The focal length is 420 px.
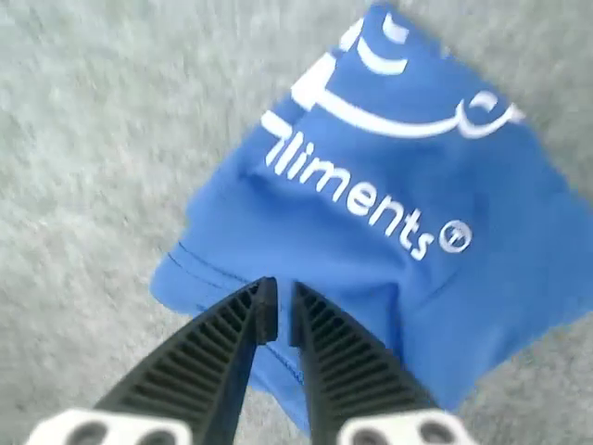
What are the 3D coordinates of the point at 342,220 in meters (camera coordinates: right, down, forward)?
(0.016, -0.001, 0.183)

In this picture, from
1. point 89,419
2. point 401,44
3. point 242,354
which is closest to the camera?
point 89,419

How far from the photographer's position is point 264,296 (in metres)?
0.122

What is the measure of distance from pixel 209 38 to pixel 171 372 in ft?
0.467

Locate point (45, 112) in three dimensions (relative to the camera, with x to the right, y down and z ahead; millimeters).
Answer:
(-116, -49, 187)

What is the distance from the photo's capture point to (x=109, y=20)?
179 millimetres

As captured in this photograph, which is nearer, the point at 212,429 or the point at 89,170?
the point at 212,429

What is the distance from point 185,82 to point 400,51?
93 mm

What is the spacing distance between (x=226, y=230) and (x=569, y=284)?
15.4cm

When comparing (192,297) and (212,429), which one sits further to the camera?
(192,297)

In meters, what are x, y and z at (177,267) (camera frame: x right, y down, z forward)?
(-0.058, 0.020, 0.191)

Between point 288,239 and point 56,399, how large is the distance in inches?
5.99

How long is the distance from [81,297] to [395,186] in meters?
0.158

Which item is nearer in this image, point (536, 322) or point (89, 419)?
point (89, 419)

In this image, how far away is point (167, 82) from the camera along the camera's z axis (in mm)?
183

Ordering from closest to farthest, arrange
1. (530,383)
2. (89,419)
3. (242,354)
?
(89,419)
(242,354)
(530,383)

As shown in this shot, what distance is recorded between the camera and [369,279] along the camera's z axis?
18.3 cm

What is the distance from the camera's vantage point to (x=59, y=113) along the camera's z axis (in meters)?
0.187

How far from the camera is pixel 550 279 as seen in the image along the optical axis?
0.186 m

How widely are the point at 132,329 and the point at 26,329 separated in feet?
0.176

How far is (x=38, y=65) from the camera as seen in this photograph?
0.602 feet

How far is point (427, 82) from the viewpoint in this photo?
0.175 meters

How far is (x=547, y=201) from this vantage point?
0.182m
